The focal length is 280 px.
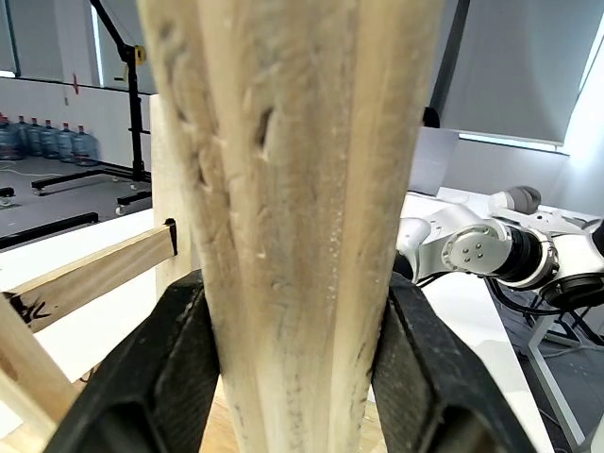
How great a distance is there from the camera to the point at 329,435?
0.09 metres

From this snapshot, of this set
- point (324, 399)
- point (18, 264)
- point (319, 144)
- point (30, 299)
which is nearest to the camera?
point (319, 144)

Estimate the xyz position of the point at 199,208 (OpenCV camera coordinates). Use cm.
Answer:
(-2.0, -0.8, 5.5)

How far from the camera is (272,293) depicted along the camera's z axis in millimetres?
61

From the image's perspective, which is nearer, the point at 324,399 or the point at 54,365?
the point at 324,399

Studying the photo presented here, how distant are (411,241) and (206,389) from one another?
0.885ft

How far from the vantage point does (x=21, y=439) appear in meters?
0.20

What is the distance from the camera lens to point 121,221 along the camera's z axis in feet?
1.84

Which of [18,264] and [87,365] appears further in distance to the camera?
[18,264]

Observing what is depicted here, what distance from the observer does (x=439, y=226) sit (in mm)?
306

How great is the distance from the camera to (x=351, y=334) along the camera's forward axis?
0.07 metres

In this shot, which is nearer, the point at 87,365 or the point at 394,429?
the point at 394,429

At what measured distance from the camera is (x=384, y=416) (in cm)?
7.2

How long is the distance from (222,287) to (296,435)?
2.14 inches

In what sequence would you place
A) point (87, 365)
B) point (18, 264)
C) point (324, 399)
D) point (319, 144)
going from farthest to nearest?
1. point (18, 264)
2. point (87, 365)
3. point (324, 399)
4. point (319, 144)

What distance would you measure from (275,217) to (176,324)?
3.2 centimetres

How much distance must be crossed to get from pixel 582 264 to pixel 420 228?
6.47 inches

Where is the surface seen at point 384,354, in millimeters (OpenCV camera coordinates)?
(20, 26, 70)

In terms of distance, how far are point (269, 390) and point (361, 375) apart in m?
0.03

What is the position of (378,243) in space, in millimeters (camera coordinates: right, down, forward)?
(16, -1, 59)

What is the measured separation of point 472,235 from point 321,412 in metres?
0.27

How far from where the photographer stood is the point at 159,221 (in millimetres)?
237

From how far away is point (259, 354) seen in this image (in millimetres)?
70
